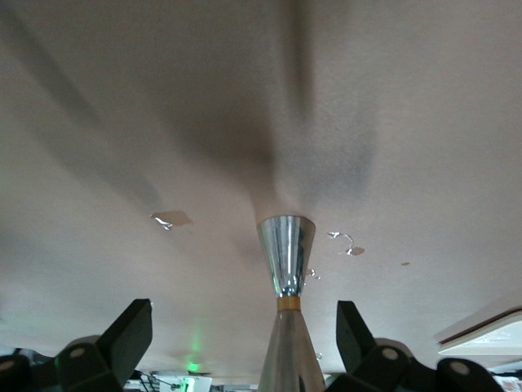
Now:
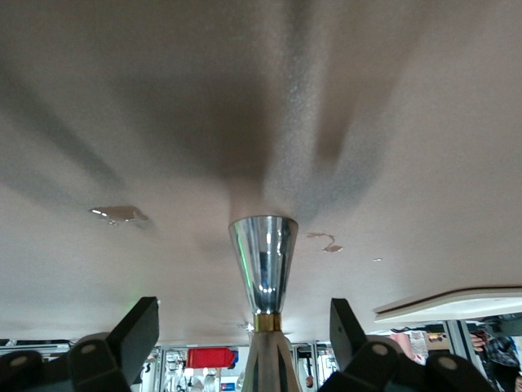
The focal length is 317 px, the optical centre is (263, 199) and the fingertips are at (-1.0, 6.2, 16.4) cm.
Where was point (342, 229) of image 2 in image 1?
[357, 228]
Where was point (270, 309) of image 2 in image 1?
[290, 292]
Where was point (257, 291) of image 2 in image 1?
[279, 279]
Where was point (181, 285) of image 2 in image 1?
[231, 298]
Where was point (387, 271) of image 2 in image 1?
[423, 279]
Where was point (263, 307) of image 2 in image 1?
[284, 291]
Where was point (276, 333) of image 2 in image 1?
[295, 313]
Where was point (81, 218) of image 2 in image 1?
[146, 225]
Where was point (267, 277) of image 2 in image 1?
[287, 264]
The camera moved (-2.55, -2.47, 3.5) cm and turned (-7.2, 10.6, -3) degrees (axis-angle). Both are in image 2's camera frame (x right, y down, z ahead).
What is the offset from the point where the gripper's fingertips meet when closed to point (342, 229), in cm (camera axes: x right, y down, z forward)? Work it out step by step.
Match in image 1: (357, 228)
Lens distortion: small
Without the rotation = (357, 228) rotated by (7.2, -10.6, 3) degrees = (295, 191)
Disparity in x = 295 - 342 = -47 px
Pixels from centre = 295 - 263 = 32 px
Depth = (focal length * move right - pixels from centre * move ahead) / disparity = (317 * (-2.55) - 32 * 3.5) / (-47) = (-808.35 - 112) / (-47) = -920.35 / (-47) = 19.6 cm
Right of the camera = (x - centre x) * depth / focal length = (342 - 263) * 19.6 / 317 = 4.9 cm
Down from the camera = (y - centre y) * depth / focal length = (229 - 199) * 19.6 / 317 = 1.9 cm
From the fingertips = (right, down, depth) - fingertips = (4.9, 1.9, 19.6) - (-1.0, 6.2, 16.4) = (5.9, -4.3, 3.2) cm
Would the fingertips close on that exact spot? no
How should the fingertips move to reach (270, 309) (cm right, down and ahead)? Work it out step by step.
Match in image 1: (290, 292)
Lens distortion: small
Without the rotation = (290, 292) rotated by (7.2, -10.6, 3) degrees = (227, 250)
Disparity in y = 250 - 309 = -59 px
Pixels from centre = 250 - 199 = 51 px
Depth = (focal length * move down - pixels from centre * move ahead) / disparity = (317 * (-2.47) - 51 * 3.5) / (-59) = (-782.99 - 178.5) / (-59) = -961.49 / (-59) = 16.3 cm
Right of the camera = (x - centre x) * depth / focal length = (270 - 263) * 16.3 / 317 = 0.4 cm
Down from the camera = (y - centre y) * depth / focal length = (309 - 199) * 16.3 / 317 = 5.7 cm
From the fingertips = (right, down, depth) - fingertips = (0.4, 5.7, 16.3) - (-1.0, 6.2, 16.4) = (1.4, -0.5, -0.1) cm
Would the fingertips close on that exact spot? yes
